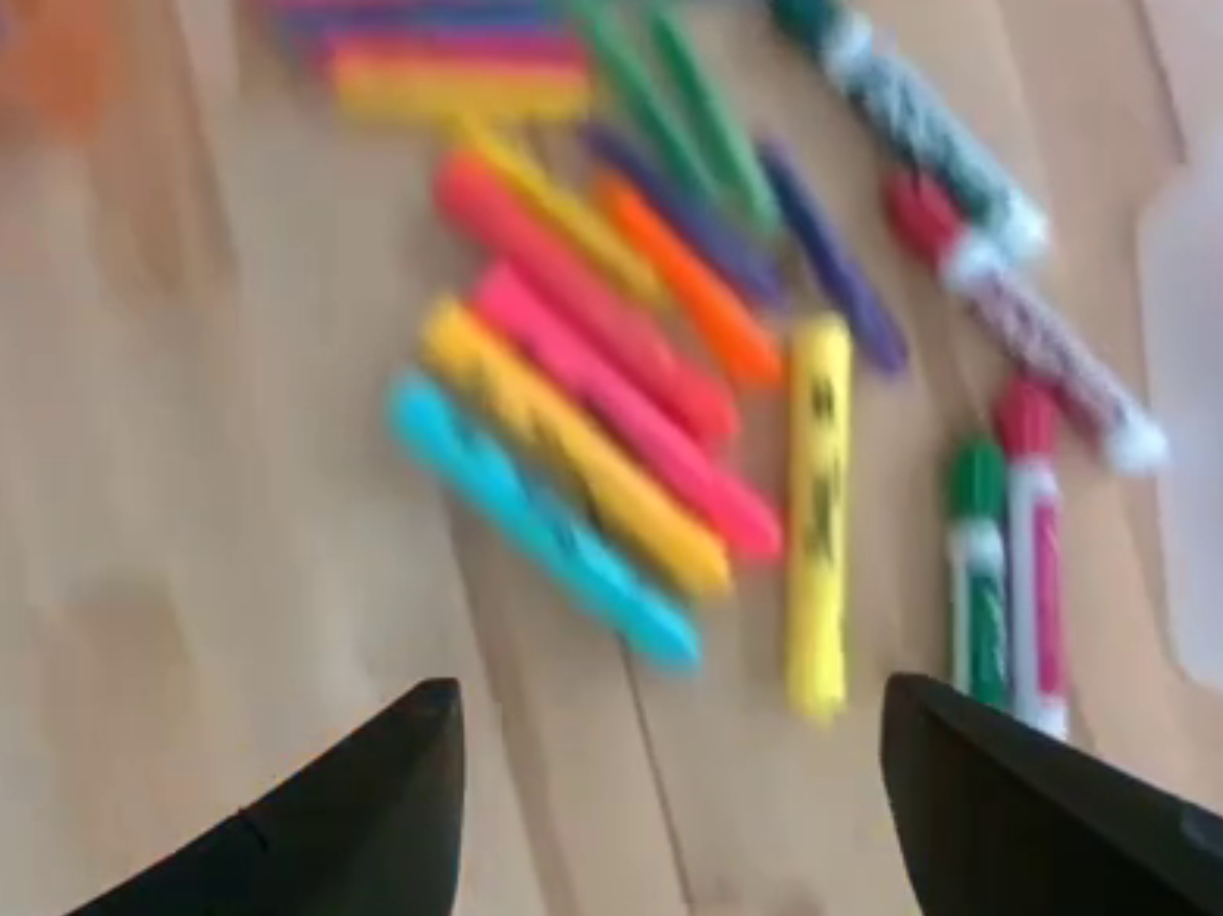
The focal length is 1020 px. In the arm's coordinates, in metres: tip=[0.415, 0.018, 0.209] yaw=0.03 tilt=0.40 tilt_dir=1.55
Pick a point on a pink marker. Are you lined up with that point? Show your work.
Pink marker: at (509, 302)
Going straight down, the gripper lands at: (612, 643)
Offset right in the picture ≈ -0.032 m
Offset up in the picture ≈ 0.103 m
Picture right, in the arm's axes = (cos(yaw), sin(yaw)) = (cos(0.03), sin(0.03)) = (1.000, 0.030)
Picture up, in the arm's axes = (-sin(yaw), cos(yaw)) = (-0.030, 1.000)
Move = offset right × picture right + offset up × picture up = -0.032 × (1.000, 0.030) + 0.103 × (-0.030, 1.000) = (-0.035, 0.102) m
Goal = tip + move = (0.415, 0.018) + (-0.035, 0.102) = (0.380, 0.120) m
Length of the move = √((-0.035)² + 0.102²) = 0.108 m
Lined up (within 0.02 m)? 0.108 ≥ 0.02, so no
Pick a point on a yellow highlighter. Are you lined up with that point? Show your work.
Yellow highlighter: at (471, 359)
Going straight down, the gripper lands at: (612, 643)
Offset right in the picture ≈ -0.042 m
Offset up in the picture ≈ 0.086 m
Picture right, in the arm's axes = (cos(yaw), sin(yaw)) = (cos(0.03), sin(0.03)) = (1.000, 0.030)
Picture up, in the arm's axes = (-sin(yaw), cos(yaw)) = (-0.030, 1.000)
Move = offset right × picture right + offset up × picture up = -0.042 × (1.000, 0.030) + 0.086 × (-0.030, 1.000) = (-0.045, 0.085) m
Goal = tip + move = (0.415, 0.018) + (-0.045, 0.085) = (0.370, 0.103) m
Length of the move = √((-0.045)² + 0.085²) = 0.096 m
Lined up (within 0.02 m)? 0.096 ≥ 0.02, so no
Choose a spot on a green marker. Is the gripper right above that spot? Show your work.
Green marker: at (983, 657)
Going straight down, the gripper lands at: (612, 643)
Offset right in the picture ≈ 0.115 m
Offset up in the picture ≈ -0.004 m
Picture right, in the arm's axes = (cos(yaw), sin(yaw)) = (cos(0.03), sin(0.03)) = (1.000, 0.030)
Picture up, in the arm's axes = (-sin(yaw), cos(yaw)) = (-0.030, 1.000)
Move = offset right × picture right + offset up × picture up = 0.115 × (1.000, 0.030) + (-0.004) × (-0.030, 1.000) = (0.115, -0.001) m
Goal = tip + move = (0.415, 0.018) + (0.115, -0.001) = (0.530, 0.017) m
Length of the move = √(0.115² + (-0.001)²) = 0.115 m
Lined up (within 0.02 m)? 0.115 ≥ 0.02, so no
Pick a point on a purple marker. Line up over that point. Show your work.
Purple marker: at (848, 293)
Going straight down, the gripper lands at: (612, 643)
Offset right in the picture ≈ 0.075 m
Offset up in the picture ≈ 0.112 m
Picture right, in the arm's axes = (cos(yaw), sin(yaw)) = (cos(0.03), sin(0.03)) = (1.000, 0.030)
Picture up, in the arm's axes = (-sin(yaw), cos(yaw)) = (-0.030, 1.000)
Move = offset right × picture right + offset up × picture up = 0.075 × (1.000, 0.030) + 0.112 × (-0.030, 1.000) = (0.072, 0.114) m
Goal = tip + move = (0.415, 0.018) + (0.072, 0.114) = (0.487, 0.132) m
Length of the move = √(0.072² + 0.114²) = 0.135 m
Lined up before moving (within 0.02 m)? 0.135 ≥ 0.02, so no
